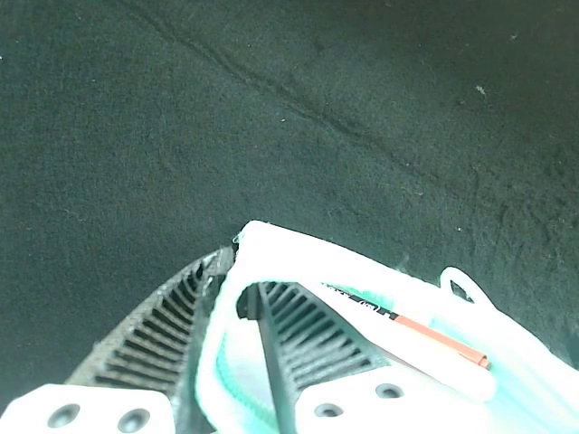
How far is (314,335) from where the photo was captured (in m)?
0.09

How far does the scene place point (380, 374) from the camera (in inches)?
3.04

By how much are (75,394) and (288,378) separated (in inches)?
1.50

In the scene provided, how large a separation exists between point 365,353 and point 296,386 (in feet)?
0.05

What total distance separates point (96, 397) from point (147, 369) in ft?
0.05

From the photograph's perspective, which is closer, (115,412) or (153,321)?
(115,412)

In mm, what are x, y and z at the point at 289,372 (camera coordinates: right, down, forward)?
(0, 32, 83)

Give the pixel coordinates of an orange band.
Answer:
(440, 338)

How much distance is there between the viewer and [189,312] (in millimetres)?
100

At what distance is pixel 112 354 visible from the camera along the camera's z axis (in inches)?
3.27

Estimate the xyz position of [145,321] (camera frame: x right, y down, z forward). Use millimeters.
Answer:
(-33, 24, 94)

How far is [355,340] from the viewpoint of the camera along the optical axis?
3.50 inches

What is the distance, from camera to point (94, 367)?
3.14 inches

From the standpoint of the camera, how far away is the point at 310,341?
90 mm

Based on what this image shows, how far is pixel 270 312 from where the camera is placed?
0.331 ft
